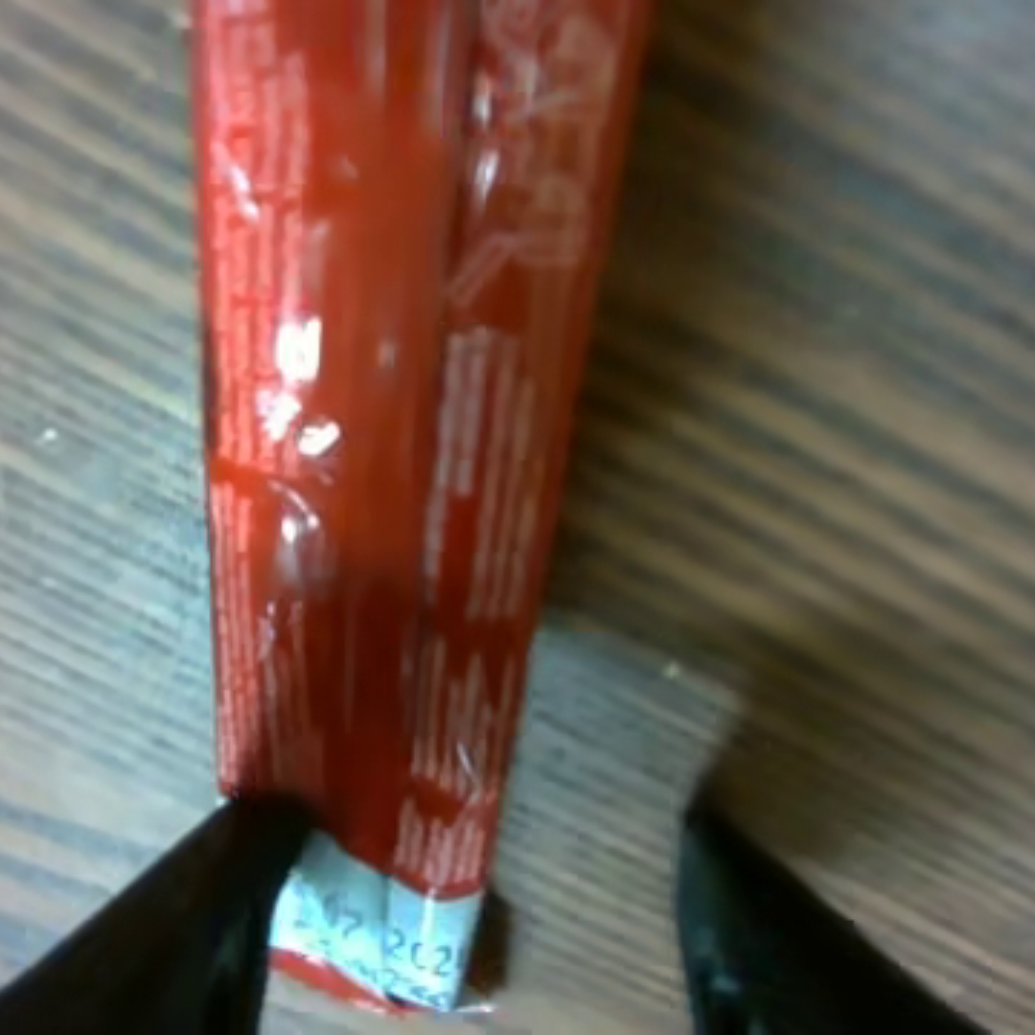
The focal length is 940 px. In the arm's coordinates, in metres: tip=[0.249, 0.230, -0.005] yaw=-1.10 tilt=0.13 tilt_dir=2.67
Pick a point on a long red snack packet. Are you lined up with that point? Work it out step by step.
Long red snack packet: at (401, 432)
Going straight down, the gripper lands at: (476, 856)
Error right in the image ≈ -0.005 m
Error up in the image ≈ 0.050 m
Image right, in the arm's axes = (cos(yaw), sin(yaw)) = (cos(-1.10), sin(-1.10)) = (0.454, -0.891)
Image up, in the arm's axes = (-sin(yaw), cos(yaw)) = (0.891, 0.454)
Move = error right × image right + error up × image up = -0.005 × (0.454, -0.891) + 0.050 × (0.891, 0.454) = (0.042, 0.027) m
Target = tip + move = (0.249, 0.230) + (0.042, 0.027) = (0.291, 0.257) m
Length of the move = √(0.042² + 0.027²) = 0.050 m
Lined up (within 0.02 m)? 0.050 ≥ 0.02, so no
